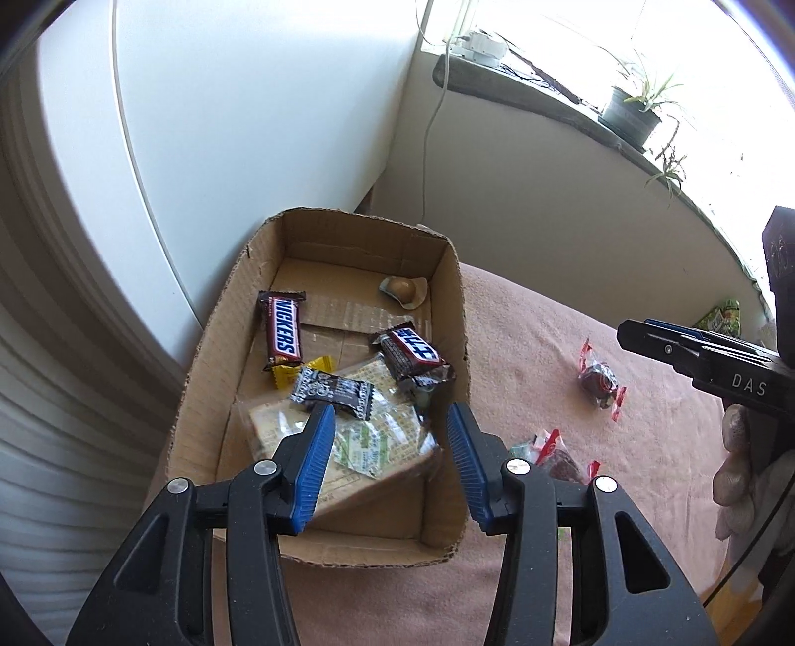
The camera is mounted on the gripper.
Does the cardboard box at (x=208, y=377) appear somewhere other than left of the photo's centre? no
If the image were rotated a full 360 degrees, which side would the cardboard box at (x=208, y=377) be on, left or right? left
